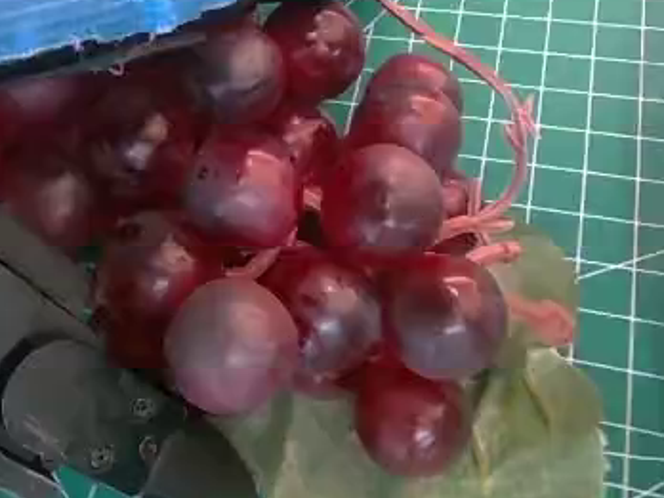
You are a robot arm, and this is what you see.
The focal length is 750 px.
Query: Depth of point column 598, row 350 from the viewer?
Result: I'd say 136mm.
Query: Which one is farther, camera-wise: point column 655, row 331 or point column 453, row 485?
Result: Point column 655, row 331, it's more distant.
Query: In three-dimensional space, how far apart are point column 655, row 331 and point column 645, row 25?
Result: Best guess: 71mm.
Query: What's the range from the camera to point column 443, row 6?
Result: It's 175mm away.
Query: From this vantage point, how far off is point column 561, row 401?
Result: 114mm from the camera.
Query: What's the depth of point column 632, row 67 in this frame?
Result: Roughly 164mm.
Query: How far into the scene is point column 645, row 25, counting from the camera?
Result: The camera is 169mm from point column 645, row 25.
